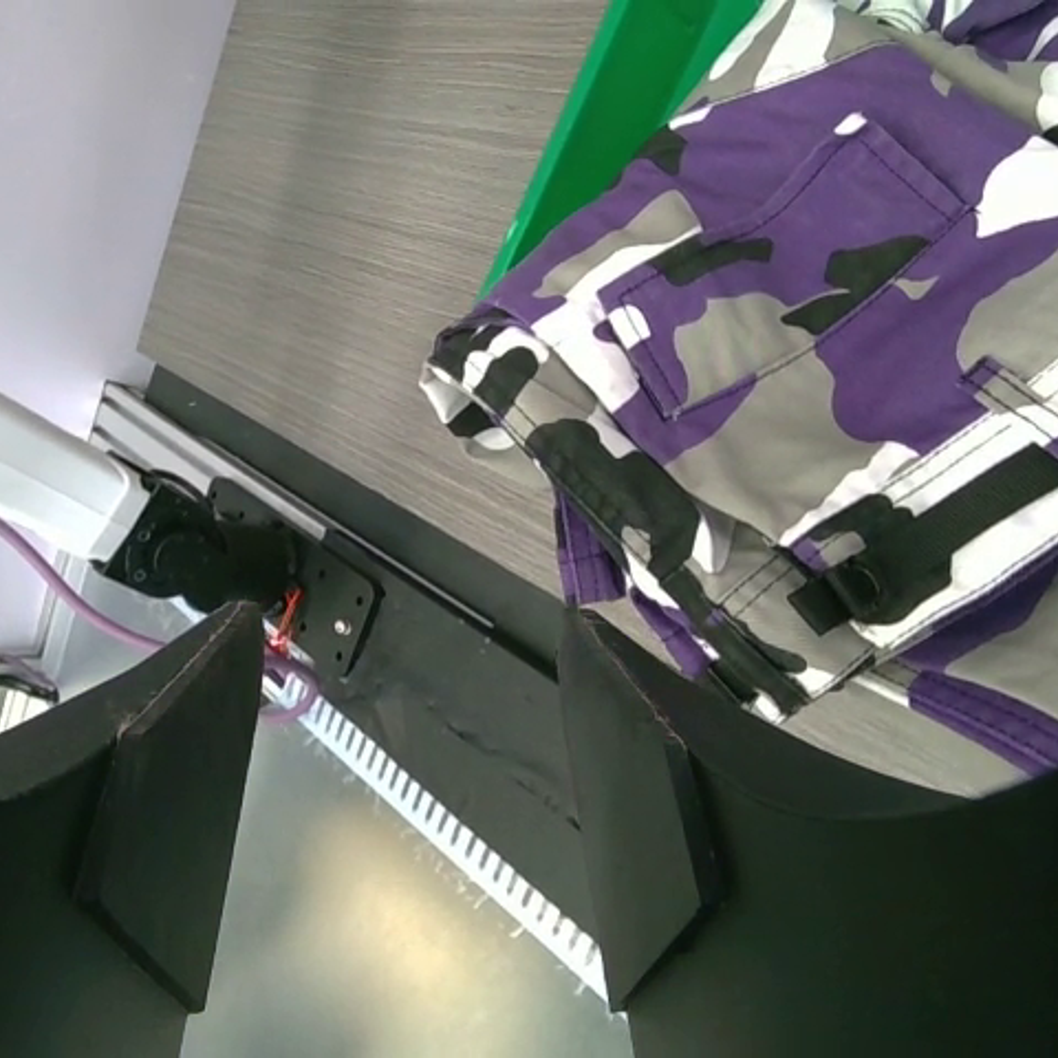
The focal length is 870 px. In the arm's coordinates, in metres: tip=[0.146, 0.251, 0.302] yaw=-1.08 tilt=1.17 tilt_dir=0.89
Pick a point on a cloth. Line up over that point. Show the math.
Cloth: at (843, 296)
Where the gripper would land: (779, 642)
Offset right in the image ≈ 0.015 m
Offset up in the image ≈ 0.126 m
Image right, in the arm's axes = (cos(yaw), sin(yaw)) = (cos(-1.08), sin(-1.08)) = (0.471, -0.882)
Image up, in the arm's axes = (-sin(yaw), cos(yaw)) = (0.882, 0.471)
Move = offset right × image right + offset up × image up = 0.015 × (0.471, -0.882) + 0.126 × (0.882, 0.471) = (0.118, 0.046) m
Target = tip + move = (0.146, 0.251) + (0.118, 0.046) = (0.264, 0.297) m
Distance to move = √(0.118² + 0.046²) = 0.127 m
Lined up to begin with (within 0.02 m)? 0.127 ≥ 0.02, so no
